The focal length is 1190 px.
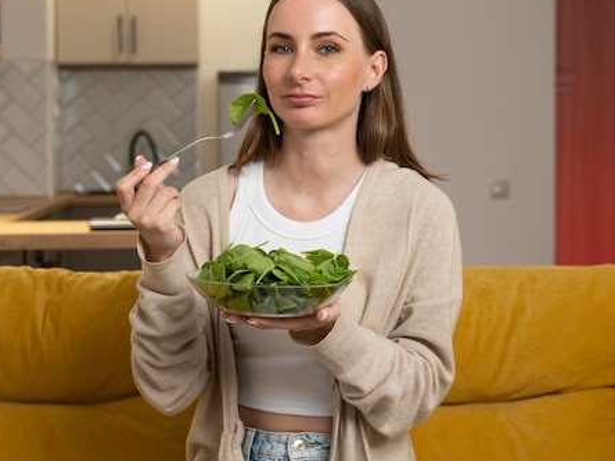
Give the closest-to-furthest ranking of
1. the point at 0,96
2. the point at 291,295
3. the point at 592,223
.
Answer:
the point at 291,295
the point at 0,96
the point at 592,223

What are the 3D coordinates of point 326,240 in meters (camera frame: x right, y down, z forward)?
(0.03, 0.01, 1.82)

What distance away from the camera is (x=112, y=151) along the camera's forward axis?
645 centimetres

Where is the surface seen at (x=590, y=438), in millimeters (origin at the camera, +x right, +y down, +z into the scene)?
(517, 380, 2192)

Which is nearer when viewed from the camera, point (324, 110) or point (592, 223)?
point (324, 110)

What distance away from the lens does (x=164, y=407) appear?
1789mm

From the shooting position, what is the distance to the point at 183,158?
6421 mm

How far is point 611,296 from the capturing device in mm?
2225

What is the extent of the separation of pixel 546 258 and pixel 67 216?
2.41 m

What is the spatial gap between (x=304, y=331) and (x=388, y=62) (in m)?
0.56

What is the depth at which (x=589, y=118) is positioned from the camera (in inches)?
296

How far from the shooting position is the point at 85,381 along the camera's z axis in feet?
7.06

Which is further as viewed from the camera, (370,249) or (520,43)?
(520,43)

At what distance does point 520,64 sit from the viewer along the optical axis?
4.83 m

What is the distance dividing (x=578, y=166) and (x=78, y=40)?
10.8 feet

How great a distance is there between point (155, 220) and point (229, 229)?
26 cm

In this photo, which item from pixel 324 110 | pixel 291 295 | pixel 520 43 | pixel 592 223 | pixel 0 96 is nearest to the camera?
pixel 291 295

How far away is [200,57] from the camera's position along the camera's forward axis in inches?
254

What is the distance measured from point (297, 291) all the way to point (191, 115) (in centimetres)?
511

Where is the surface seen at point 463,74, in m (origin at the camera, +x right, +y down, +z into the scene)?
(0.63, -0.63, 4.81)

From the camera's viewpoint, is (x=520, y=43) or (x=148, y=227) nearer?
(x=148, y=227)

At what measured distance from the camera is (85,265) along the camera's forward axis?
569 cm

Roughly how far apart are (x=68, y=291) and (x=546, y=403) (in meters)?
0.91
